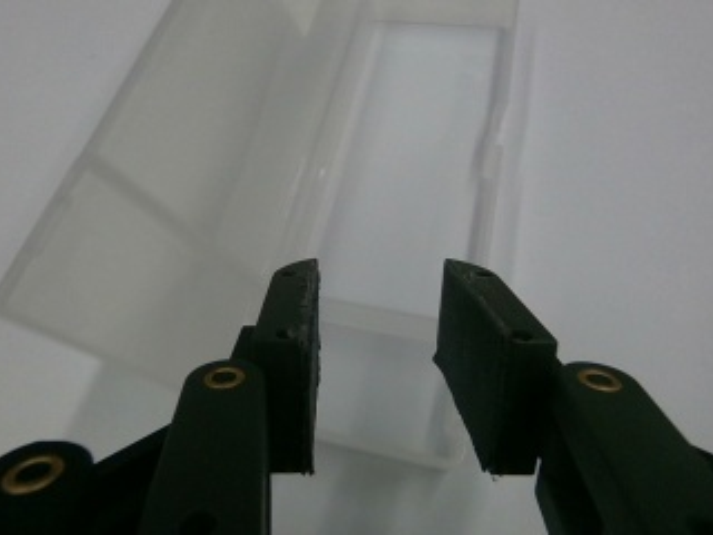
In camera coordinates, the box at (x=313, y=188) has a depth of 0.210 m.
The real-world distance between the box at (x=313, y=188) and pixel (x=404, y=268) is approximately 0.055 m.
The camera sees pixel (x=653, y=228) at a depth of 0.187 m.
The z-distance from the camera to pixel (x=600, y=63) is 0.229 m.
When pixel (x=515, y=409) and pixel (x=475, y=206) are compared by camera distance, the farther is pixel (x=475, y=206).
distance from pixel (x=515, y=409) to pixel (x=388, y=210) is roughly 0.133 m
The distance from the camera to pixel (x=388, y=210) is 0.202 m.
